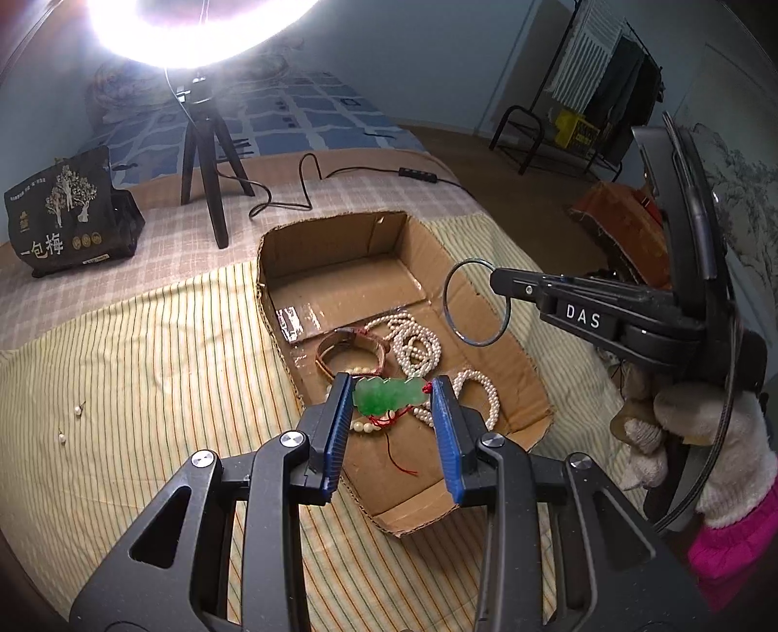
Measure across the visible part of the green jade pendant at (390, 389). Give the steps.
True size ≈ 1.4 cm
Edge pixels: (390, 378), (390, 411)
Size in the image = 411 − 378 = 33 px
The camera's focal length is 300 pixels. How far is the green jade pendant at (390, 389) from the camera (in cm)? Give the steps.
Depth = focal length × true size / size in the image = 300 × 1.4 / 33 = 12.7 cm
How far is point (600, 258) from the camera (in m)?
1.252
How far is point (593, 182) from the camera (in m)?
2.181
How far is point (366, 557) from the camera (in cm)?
16.7
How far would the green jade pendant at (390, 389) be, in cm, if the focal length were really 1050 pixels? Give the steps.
Depth = focal length × true size / size in the image = 1050 × 1.4 / 33 = 44.5 cm
